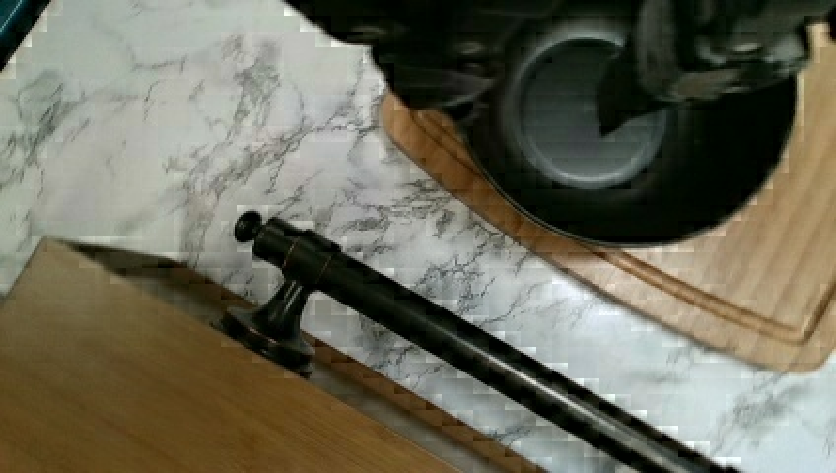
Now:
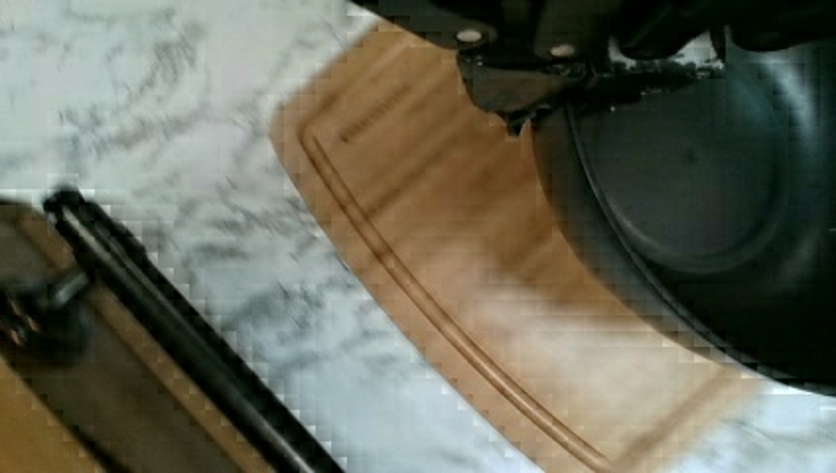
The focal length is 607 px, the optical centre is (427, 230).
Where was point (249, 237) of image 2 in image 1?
[388, 229]
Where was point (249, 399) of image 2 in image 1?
[489, 358]
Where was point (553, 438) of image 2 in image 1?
[746, 328]
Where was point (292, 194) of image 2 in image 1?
[418, 177]
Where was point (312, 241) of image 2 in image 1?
[449, 216]
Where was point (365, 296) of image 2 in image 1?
[519, 251]
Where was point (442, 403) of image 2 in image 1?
[623, 330]
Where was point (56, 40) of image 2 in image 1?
[133, 97]
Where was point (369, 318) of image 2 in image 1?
[529, 272]
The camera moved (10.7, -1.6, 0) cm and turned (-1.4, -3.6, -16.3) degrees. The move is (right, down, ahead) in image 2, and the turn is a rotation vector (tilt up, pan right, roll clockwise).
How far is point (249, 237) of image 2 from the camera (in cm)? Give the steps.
Match in image 1: (388, 229)
Lens distortion: small
With the camera's turn undone = (388, 229) rotated by (1.4, 3.6, 16.3) degrees = (430, 209)
Disparity in x = 430 - 249 = 181 px
Pixels from centre = 430 - 427 = 3 px
Depth = (focal length * move right - pixels from centre * move ahead) / disparity = (607 * 10.7 - 3 * 0) / 181 = (6494.9 - 0) / 181 = 6494.9 / 181 = 35.9 cm
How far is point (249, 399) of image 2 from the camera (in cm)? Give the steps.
Match in image 1: (489, 358)
Lens distortion: small
With the camera's turn undone = (489, 358) rotated by (1.4, 3.6, 16.3) degrees = (490, 361)
Disparity in x = 490 - 249 = 241 px
Pixels from centre = 490 - 427 = 63 px
Depth = (focal length * move right - pixels from centre * move ahead) / disparity = (607 * 10.7 - 63 * 0) / 241 = (6494.9 - 0) / 241 = 6494.9 / 241 = 26.9 cm
